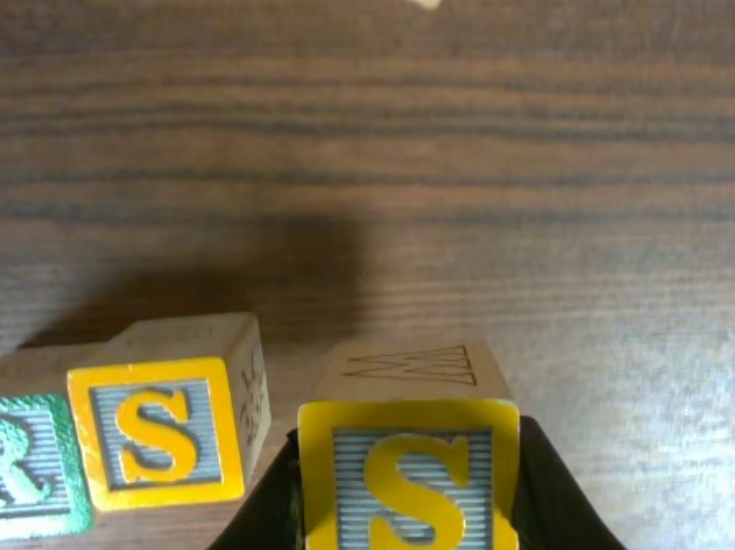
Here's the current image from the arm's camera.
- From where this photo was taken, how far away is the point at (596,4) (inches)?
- roughly 4.6 in
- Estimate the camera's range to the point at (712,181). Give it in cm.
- roughly 12.5 cm
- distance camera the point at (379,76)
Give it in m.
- roughly 0.121 m
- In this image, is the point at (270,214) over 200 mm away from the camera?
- no
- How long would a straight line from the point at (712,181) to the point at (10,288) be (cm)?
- roughly 17.2 cm
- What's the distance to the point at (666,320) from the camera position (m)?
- roughly 0.132 m
